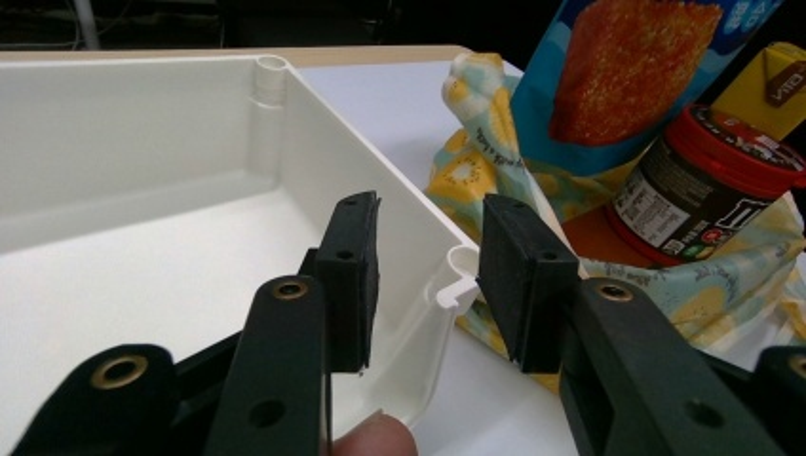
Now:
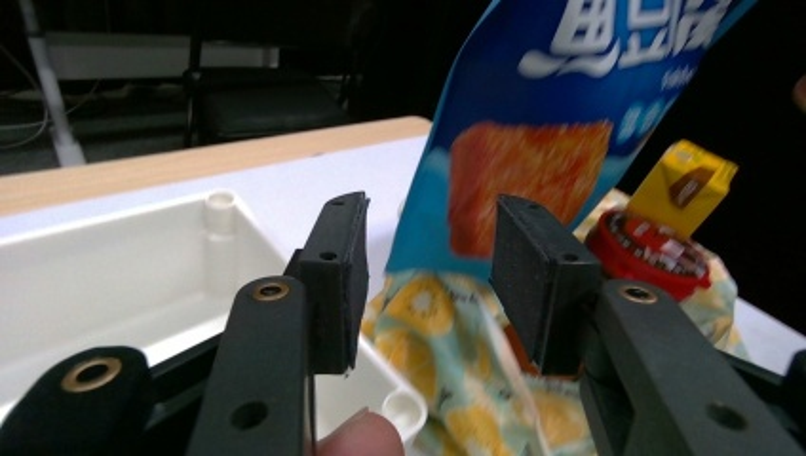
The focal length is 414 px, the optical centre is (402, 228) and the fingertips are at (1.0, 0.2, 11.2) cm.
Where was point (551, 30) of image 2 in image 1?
out of view
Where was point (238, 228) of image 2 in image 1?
[289, 99]
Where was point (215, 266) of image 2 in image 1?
[261, 140]
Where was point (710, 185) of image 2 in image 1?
out of view
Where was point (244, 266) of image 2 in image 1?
[292, 143]
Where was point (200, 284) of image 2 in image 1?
[242, 158]
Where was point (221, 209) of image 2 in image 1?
[272, 74]
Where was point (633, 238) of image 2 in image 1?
[723, 127]
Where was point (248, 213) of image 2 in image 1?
[300, 79]
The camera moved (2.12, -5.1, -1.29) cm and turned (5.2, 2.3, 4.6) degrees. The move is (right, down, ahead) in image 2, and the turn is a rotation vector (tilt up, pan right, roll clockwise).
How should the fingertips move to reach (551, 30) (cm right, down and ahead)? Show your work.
In image 1: out of view, so can't triangulate
Depth by eye ≈ 13.6 cm
Right of the camera = (x - centre x) * depth / focal length = (551 - 402) * 13.6 / 414 = 4.9 cm
Down from the camera = (y - centre y) * depth / focal length = (30 - 228) * 13.6 / 414 = -6.5 cm
From the fingertips = (right, down, depth) - fingertips = (4.9, -6.5, 13.6) - (1.0, 0.2, 11.2) = (3.9, -6.7, 2.4) cm
Is that point where the fingertips would close? no
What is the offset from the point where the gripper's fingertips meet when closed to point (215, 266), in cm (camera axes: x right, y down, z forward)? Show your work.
In image 1: (261, 140)
Lens distortion: small
With the camera's turn undone = (261, 140) rotated by (-5.2, -2.3, -4.6) degrees = (239, 190)
Disparity in y = 190 - 266 = -76 px
Pixels from centre = 190 - 228 = -38 px
Depth = (focal length * move down - pixels from centre * move ahead) / disparity = (414 * (-5.1) - (-38) * (-1.29)) / (-76) = (-2111.4 - 49.02) / (-76) = -2160.42 / (-76) = 28.4 cm
Right of the camera = (x - centre x) * depth / focal length = (215 - 402) * 28.4 / 414 = -12.8 cm
Down from the camera = (y - centre y) * depth / focal length = (266 - 228) * 28.4 / 414 = 2.6 cm
From the fingertips = (right, down, depth) - fingertips = (-12.8, 2.6, 28.4) - (1.0, 0.2, 11.2) = (-13.8, 2.4, 17.2) cm
Is that point where the fingertips would close? no
